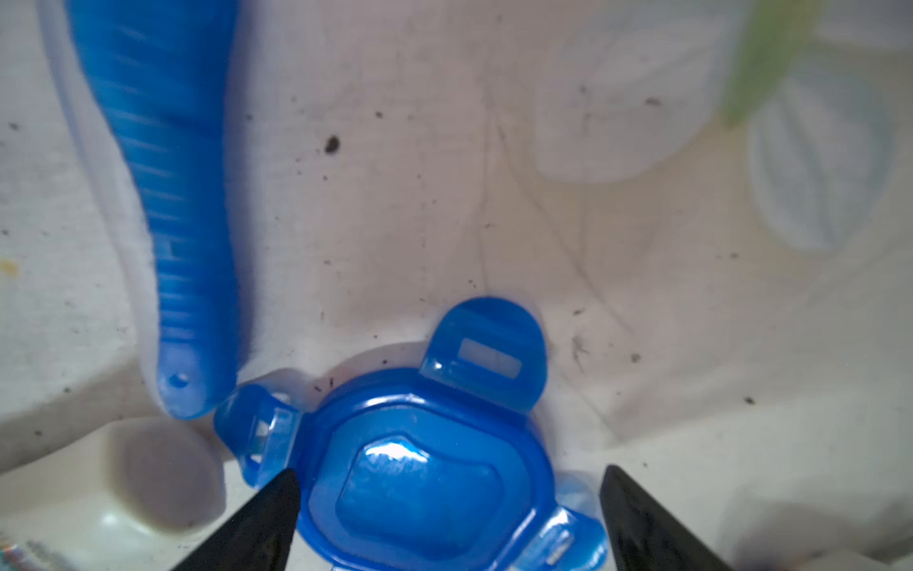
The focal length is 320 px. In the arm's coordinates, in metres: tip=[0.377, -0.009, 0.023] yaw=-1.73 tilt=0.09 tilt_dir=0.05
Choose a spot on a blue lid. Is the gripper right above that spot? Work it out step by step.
Blue lid: at (416, 457)
Where the gripper would land: (450, 458)
Gap right in the image ~ -0.010 m
Gap up in the image ~ 0.000 m
Image right, in the arm's axes = (cos(yaw), sin(yaw)) = (cos(-1.73), sin(-1.73)) = (-0.159, -0.987)
Image up, in the arm's axes = (-sin(yaw), cos(yaw)) = (0.987, -0.159)
Move = gap right * image right + gap up * image up = -0.010 * (-0.159, -0.987) + 0.000 * (0.987, -0.159) = (0.002, 0.010) m
New position = tip + move = (0.377, -0.009) + (0.002, 0.010) = (0.379, 0.001) m
Length of the move = sqrt(0.002**2 + 0.010**2) = 0.010 m
Lined up (within 0.02 m)? 0.010 < 0.02, so yes
